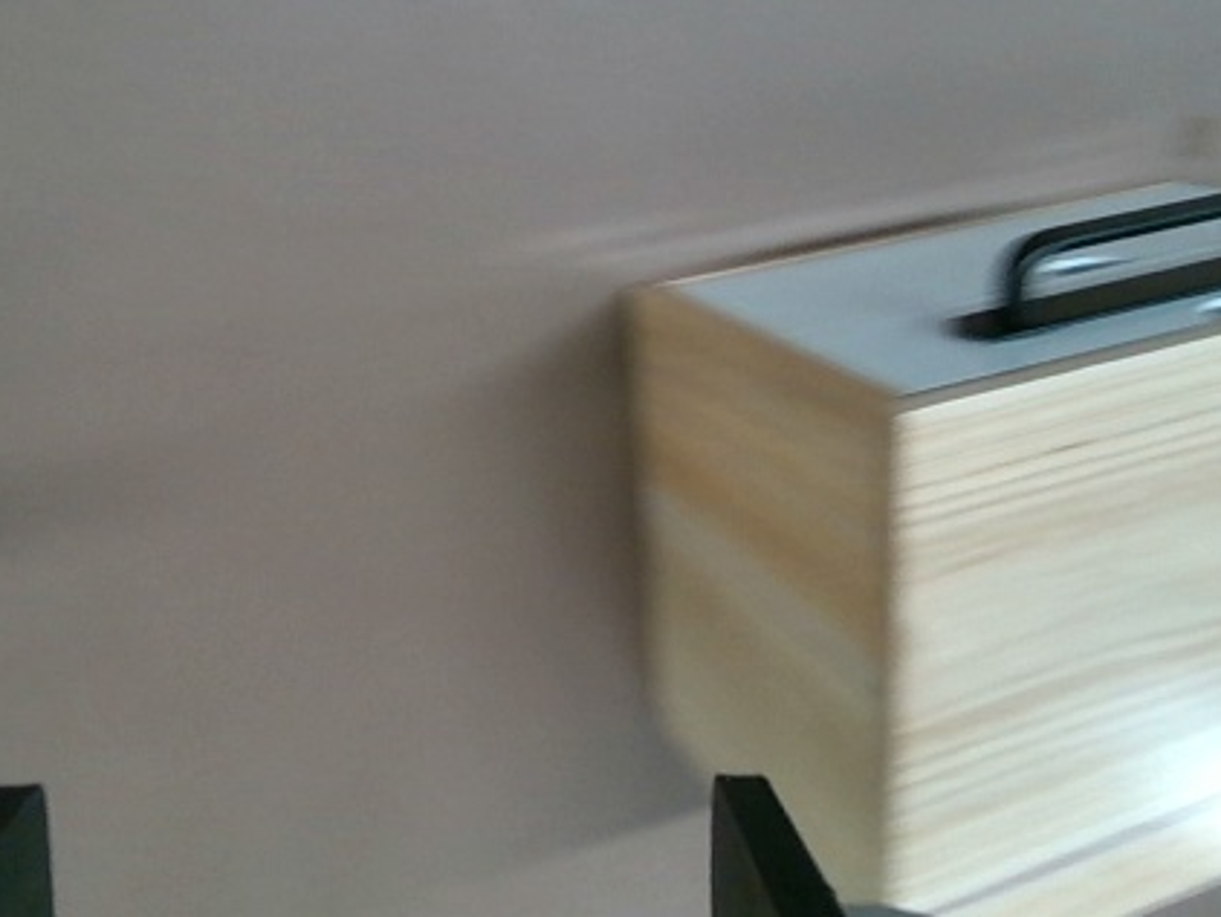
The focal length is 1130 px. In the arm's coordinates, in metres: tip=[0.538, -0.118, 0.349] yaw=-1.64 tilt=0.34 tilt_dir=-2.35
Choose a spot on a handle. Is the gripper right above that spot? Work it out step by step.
Handle: pixel (1011, 319)
Spot straight below the gripper: (221, 285)
Gap right in the image ≈ 0.278 m
Gap up in the image ≈ 0.000 m
Image right, in the arm's axes = (cos(yaw), sin(yaw)) = (cos(-1.64), sin(-1.64)) = (-0.069, -0.998)
Image up, in the arm's axes = (-sin(yaw), cos(yaw)) = (0.998, -0.069)
Move = gap right · image right + gap up · image up = 0.278 · (-0.069, -0.998) + 0.000 · (0.998, -0.069) = (-0.019, -0.277) m
Goal = tip + move = (0.538, -0.118) + (-0.019, -0.277) = (0.519, -0.395) m
Distance to move = √((-0.019)² + (-0.277)²) = 0.278 m
Lined up (within 0.02 m)? 0.278 ≥ 0.02, so no
